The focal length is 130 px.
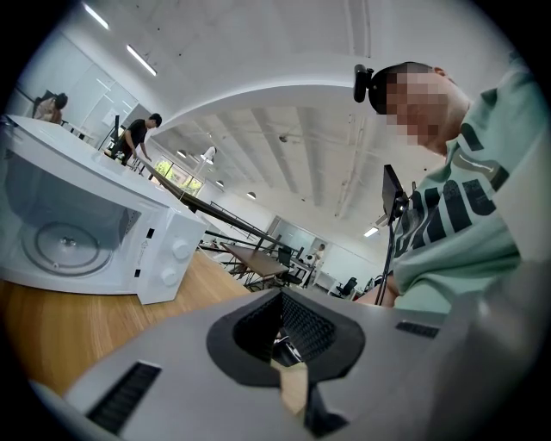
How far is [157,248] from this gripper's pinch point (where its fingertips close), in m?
0.261

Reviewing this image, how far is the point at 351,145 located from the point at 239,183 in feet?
20.214

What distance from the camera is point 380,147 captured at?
1.954m

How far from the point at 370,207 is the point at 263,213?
4678mm

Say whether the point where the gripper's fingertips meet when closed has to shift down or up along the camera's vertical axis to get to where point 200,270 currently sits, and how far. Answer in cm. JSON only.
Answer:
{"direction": "down", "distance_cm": 16.5}

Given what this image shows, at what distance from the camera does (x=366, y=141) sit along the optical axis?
6.244ft

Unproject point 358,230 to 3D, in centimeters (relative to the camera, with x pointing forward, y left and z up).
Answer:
(547.5, -378.8, -33.0)

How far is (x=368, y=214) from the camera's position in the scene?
4.255 metres

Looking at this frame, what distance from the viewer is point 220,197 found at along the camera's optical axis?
703.9 cm

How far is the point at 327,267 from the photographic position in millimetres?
5391

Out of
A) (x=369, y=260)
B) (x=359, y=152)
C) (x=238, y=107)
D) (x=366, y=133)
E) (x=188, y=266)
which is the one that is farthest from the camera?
(x=369, y=260)

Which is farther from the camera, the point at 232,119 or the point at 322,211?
the point at 322,211

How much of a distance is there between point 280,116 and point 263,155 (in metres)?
2.207

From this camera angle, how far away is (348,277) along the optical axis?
504.5cm

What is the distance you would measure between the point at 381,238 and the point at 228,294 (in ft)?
19.904

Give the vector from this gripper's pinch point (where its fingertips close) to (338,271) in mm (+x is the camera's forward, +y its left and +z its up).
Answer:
(5117, -2708, -2079)

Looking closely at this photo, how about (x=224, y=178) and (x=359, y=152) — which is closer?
(x=359, y=152)

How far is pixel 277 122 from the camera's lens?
2980mm

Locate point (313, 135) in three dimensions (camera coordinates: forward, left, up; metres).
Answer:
(2.758, -0.896, 2.135)

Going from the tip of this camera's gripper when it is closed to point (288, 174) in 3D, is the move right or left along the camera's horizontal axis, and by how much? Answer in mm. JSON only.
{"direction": "right", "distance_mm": 500}

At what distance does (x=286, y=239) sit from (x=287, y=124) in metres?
4.841

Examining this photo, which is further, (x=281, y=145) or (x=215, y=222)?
(x=215, y=222)

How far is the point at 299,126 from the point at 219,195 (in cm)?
586.6

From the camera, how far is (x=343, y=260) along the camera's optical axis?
5329 mm

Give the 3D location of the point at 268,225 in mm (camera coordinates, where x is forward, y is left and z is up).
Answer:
(6278, 423, -95)

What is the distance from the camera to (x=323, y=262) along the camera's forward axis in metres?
5.465

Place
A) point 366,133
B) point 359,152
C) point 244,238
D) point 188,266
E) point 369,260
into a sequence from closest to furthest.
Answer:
1. point 188,266
2. point 366,133
3. point 359,152
4. point 369,260
5. point 244,238
